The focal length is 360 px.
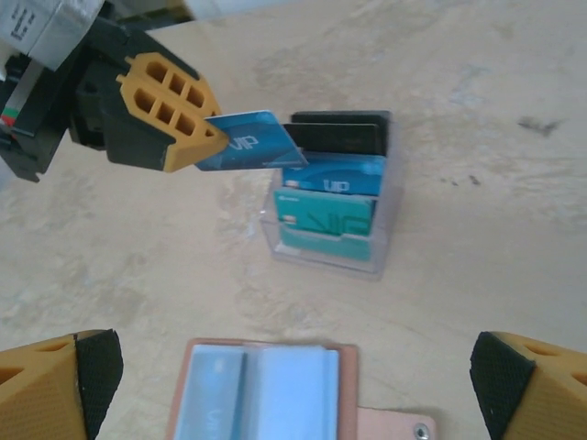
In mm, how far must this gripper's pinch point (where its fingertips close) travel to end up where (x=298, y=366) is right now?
205

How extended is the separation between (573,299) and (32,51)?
1.108 ft

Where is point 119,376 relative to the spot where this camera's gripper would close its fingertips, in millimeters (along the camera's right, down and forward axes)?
(-47, 9, 3)

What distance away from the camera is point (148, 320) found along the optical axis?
0.373 meters

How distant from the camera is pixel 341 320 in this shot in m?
0.298

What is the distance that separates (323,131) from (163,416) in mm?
284

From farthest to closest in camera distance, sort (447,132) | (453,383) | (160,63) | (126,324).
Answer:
(126,324) → (447,132) → (453,383) → (160,63)

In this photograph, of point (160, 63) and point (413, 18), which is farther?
point (413, 18)

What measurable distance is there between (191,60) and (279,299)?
458 millimetres

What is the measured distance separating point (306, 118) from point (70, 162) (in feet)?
1.515

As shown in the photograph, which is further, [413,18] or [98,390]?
[413,18]

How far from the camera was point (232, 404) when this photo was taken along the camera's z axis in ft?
0.947

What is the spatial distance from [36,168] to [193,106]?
83mm

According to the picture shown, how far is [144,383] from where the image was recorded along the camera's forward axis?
338 mm

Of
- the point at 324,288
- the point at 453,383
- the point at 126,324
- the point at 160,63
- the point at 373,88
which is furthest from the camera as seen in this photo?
the point at 373,88

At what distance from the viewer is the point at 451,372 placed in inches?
9.88

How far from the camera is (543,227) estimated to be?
10.74 inches

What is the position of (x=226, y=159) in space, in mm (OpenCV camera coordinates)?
(-42, -37, 234)

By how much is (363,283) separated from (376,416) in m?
0.100

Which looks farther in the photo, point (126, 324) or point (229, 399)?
point (126, 324)

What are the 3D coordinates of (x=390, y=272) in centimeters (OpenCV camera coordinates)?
(8.3, 4.6, 30.1)

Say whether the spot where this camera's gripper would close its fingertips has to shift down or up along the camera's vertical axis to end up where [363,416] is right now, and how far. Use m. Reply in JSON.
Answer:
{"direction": "down", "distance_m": 0.108}

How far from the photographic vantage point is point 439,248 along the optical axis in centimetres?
29.5

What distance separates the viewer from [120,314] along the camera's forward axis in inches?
15.37

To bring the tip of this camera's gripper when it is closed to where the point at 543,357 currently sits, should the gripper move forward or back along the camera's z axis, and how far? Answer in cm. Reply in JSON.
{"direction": "back", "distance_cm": 2.0}

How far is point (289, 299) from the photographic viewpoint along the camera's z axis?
32.4 cm

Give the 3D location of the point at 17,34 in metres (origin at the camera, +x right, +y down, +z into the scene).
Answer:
(-0.106, -0.071, 0.139)
